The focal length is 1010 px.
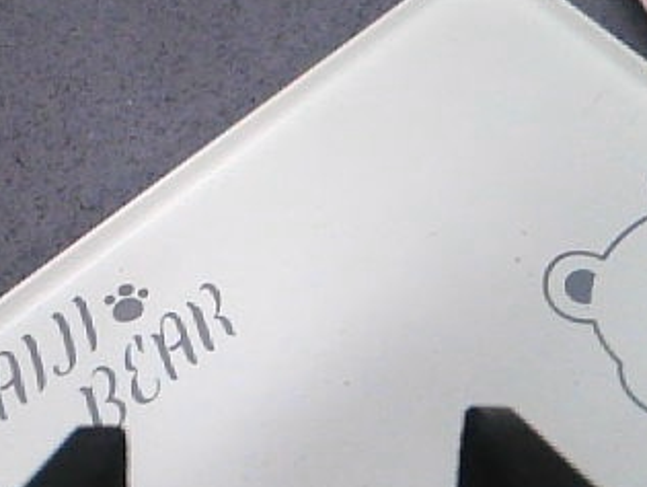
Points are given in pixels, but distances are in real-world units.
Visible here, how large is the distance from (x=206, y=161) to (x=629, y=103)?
0.684ft

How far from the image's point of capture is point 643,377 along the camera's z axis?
443 millimetres

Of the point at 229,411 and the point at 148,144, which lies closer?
the point at 229,411

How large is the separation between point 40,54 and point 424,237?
0.792 ft

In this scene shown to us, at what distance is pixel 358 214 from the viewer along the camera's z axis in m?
0.489

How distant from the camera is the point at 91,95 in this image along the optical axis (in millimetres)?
542

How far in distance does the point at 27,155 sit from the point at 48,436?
0.510 feet

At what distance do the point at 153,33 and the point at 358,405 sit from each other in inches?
9.55

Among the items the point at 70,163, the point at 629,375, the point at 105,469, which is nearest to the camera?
the point at 105,469

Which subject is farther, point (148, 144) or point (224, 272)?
point (148, 144)

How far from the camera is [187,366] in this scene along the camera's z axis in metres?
0.464

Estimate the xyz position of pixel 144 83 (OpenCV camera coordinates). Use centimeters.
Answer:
(-9.6, -8.6, 54.2)

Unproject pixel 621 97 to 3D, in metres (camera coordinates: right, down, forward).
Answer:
(0.145, -0.071, 0.501)

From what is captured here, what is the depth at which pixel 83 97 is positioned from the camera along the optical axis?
542mm

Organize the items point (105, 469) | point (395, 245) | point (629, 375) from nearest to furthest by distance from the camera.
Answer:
1. point (105, 469)
2. point (629, 375)
3. point (395, 245)

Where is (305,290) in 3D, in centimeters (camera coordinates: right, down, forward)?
(-0.9, 2.2, 47.5)

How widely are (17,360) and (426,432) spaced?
192 mm

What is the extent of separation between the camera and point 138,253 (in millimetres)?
491

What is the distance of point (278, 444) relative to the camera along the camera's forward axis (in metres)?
0.445

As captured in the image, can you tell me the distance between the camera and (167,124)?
0.528m

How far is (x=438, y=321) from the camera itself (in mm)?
463

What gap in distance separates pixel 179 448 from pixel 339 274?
0.355ft

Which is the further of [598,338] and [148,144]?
[148,144]
